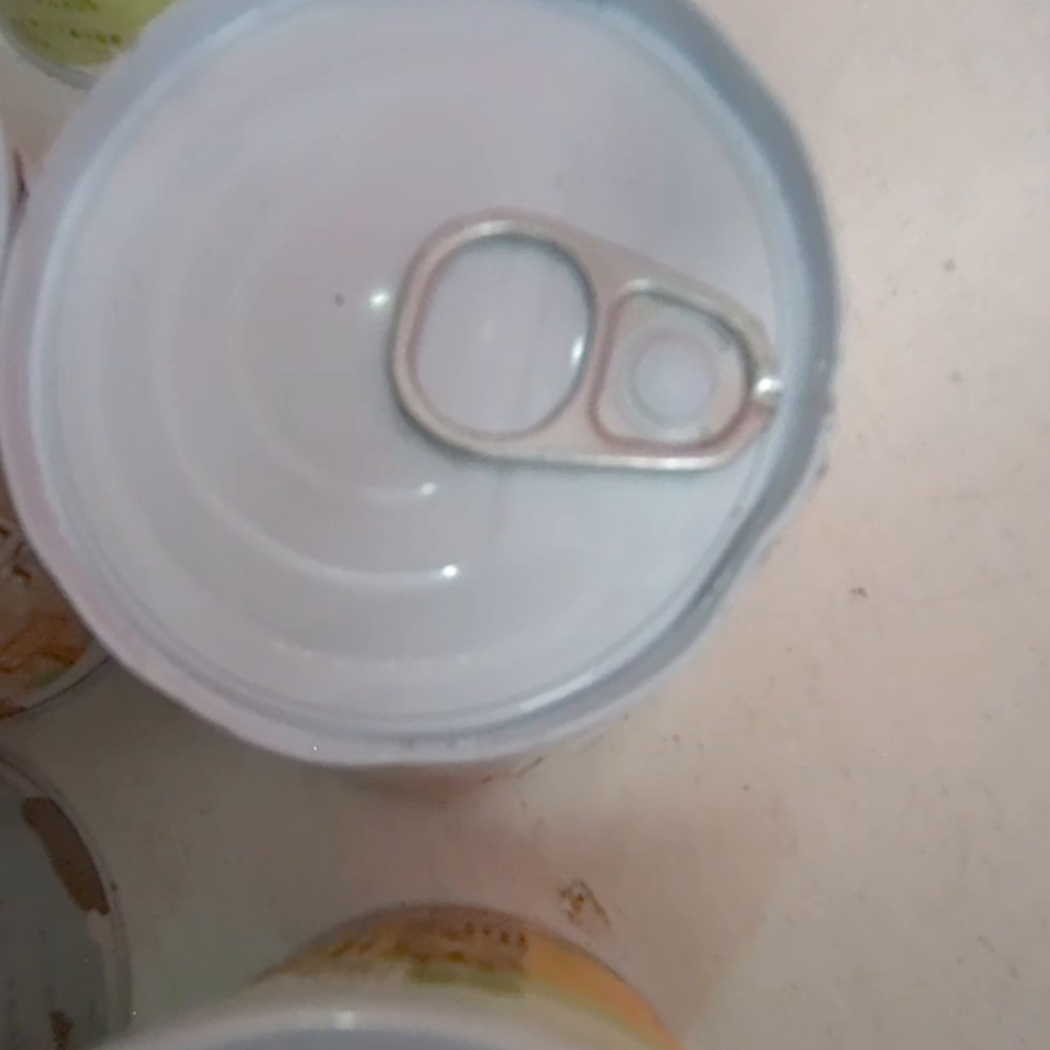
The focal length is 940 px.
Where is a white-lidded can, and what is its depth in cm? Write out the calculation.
Pixel: (412, 355)
Edges: (83, 104), (744, 573)
Span in pixels = sqrt((744 - 83)**2 + (573 - 104)**2) = 810 px
True span ~ 7.3 cm
Depth = focal length * true span / span in pixels = 940 * 7.3 / 810 = 8.5 cm
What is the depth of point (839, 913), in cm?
12.8
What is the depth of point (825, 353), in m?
0.08
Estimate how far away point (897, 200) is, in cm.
14.2
